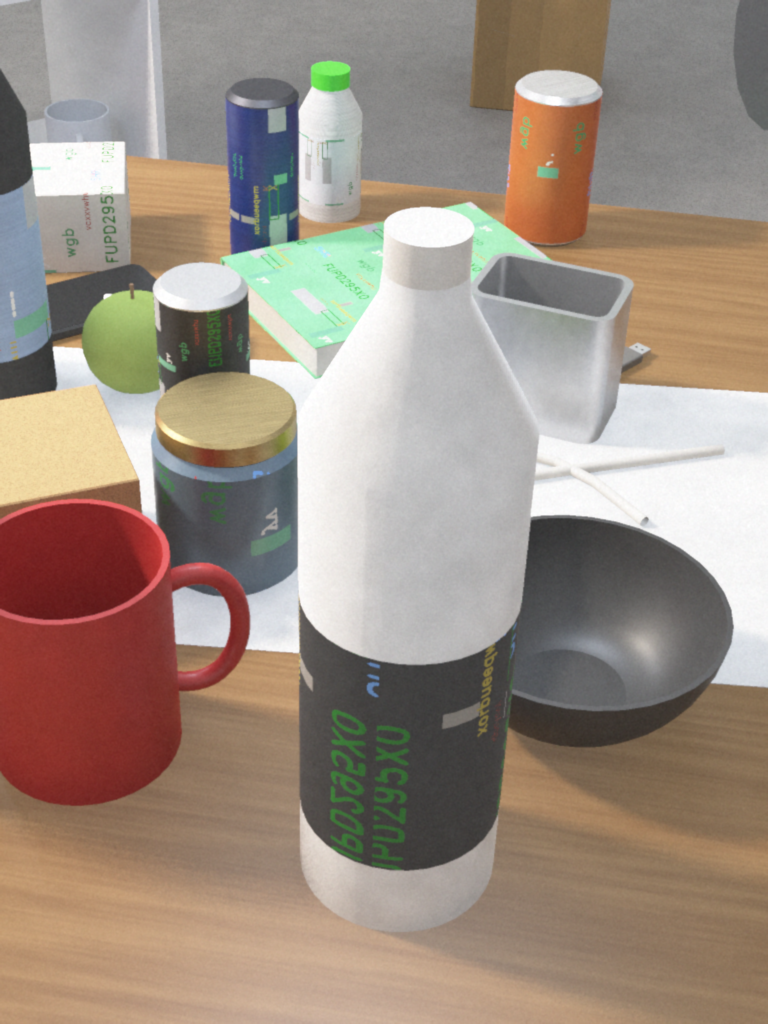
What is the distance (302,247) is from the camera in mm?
1120

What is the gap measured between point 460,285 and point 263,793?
307 millimetres

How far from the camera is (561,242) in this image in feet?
3.88

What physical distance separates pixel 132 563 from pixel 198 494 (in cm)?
7.4

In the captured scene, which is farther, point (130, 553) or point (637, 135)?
point (637, 135)

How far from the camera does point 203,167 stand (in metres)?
1.29

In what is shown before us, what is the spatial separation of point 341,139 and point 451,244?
714 millimetres

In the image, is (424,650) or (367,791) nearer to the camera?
(424,650)

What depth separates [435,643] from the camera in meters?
0.55

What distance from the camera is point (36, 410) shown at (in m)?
0.82

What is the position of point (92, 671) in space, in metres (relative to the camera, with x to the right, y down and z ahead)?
(-0.127, 0.070, 0.655)

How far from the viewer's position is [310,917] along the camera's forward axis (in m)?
0.65

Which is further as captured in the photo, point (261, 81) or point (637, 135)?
point (637, 135)

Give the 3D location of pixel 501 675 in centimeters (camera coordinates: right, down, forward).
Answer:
(4.6, 6.4, 58.6)

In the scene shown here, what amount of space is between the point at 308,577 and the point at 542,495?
37.3 cm

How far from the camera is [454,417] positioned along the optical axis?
0.51 m

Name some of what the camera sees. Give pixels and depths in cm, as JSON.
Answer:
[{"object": "mug", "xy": [101, 668], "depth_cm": 65.6}, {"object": "bottle", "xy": [330, 147], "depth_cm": 117.5}]

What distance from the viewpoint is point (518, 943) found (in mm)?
646
